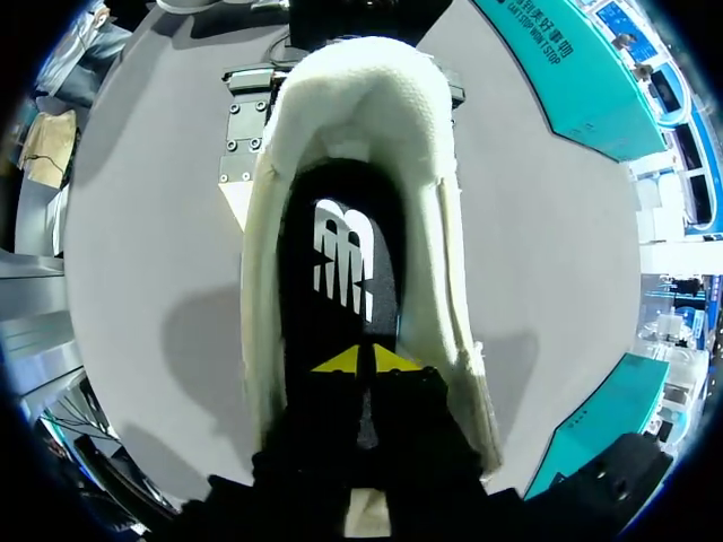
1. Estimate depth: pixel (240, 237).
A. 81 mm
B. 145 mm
B. 145 mm
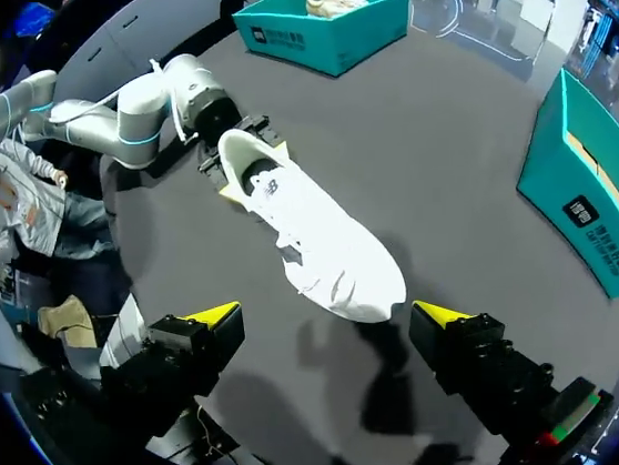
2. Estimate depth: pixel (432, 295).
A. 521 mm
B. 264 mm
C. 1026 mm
B. 264 mm
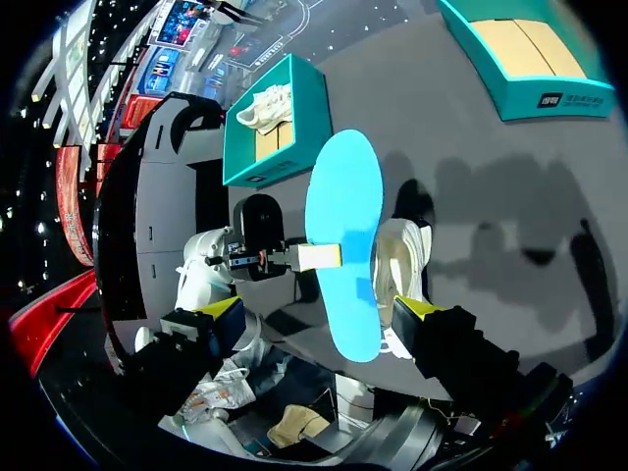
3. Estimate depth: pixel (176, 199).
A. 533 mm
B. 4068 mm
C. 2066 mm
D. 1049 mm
C. 2066 mm
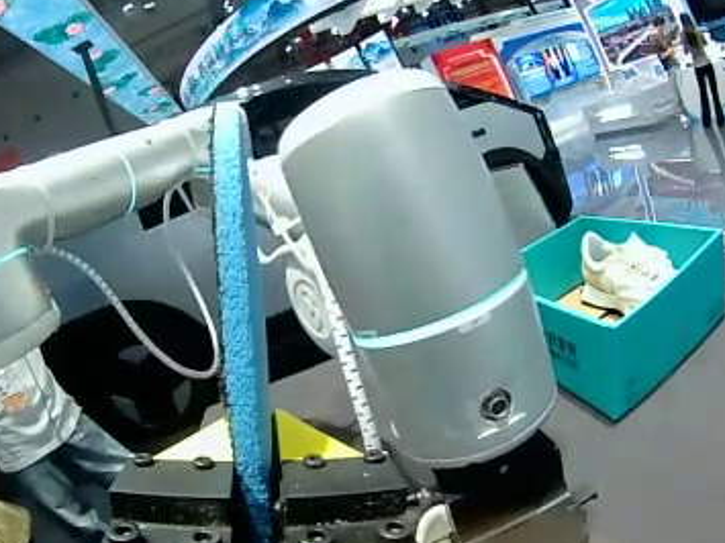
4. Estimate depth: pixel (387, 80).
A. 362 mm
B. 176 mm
B. 176 mm
